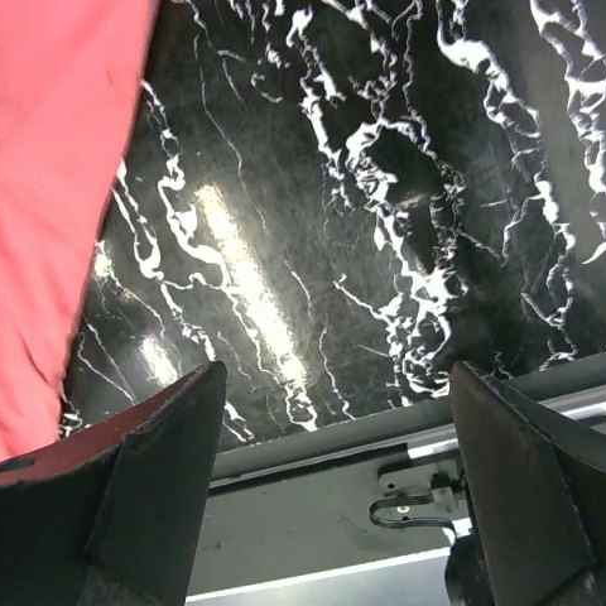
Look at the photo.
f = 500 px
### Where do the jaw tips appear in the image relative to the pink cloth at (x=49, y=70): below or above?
Below.

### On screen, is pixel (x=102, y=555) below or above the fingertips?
Below.

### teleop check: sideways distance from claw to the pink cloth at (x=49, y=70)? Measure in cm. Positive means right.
-18.2

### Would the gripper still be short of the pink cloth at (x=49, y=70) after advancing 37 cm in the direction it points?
Nope.

